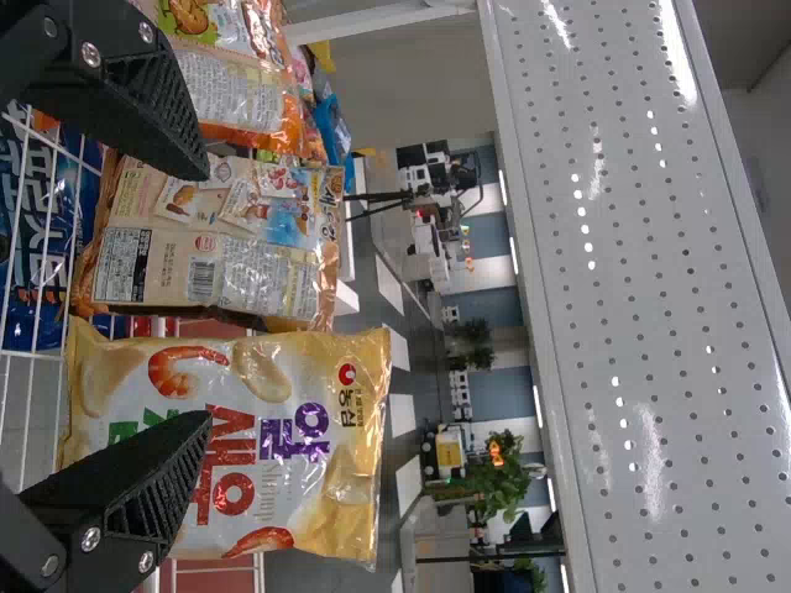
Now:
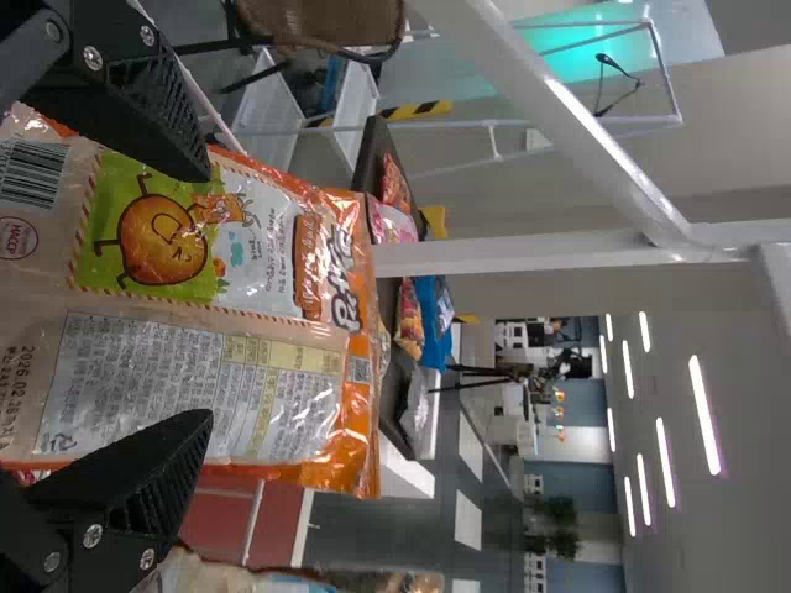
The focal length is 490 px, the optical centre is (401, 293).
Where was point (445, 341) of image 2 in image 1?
[349, 169]
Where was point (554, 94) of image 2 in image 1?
out of view
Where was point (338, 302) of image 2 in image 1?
[272, 51]
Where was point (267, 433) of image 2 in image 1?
[252, 112]
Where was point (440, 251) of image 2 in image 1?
[322, 25]
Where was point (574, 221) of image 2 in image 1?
[450, 45]
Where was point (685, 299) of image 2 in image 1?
hidden
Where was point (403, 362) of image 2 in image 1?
hidden
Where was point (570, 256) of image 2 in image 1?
[390, 19]
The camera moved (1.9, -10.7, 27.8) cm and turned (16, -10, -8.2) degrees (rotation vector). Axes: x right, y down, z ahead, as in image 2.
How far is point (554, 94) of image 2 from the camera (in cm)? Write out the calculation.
Same point in image 1: out of view, so can't triangulate
Depth by eye ≈ 18.4 cm
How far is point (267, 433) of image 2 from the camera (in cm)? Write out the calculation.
Same point in image 1: (252, 112)
Lens distortion: small
With the camera's turn undone = (252, 112) rotated by (-16, 10, 8.2) degrees = (363, 248)
Parallax in y = 248 - 433 = -185 px
Pixels from centre = 248 - 293 = -45 px
Depth = (focal length · move down - pixels from centre · move ahead) / parallax = (490 · (-10.7) - (-45) · 27.8) / (-185) = (-5243 - (-1251)) / (-185) = -3992 / (-185) = 21.6 cm
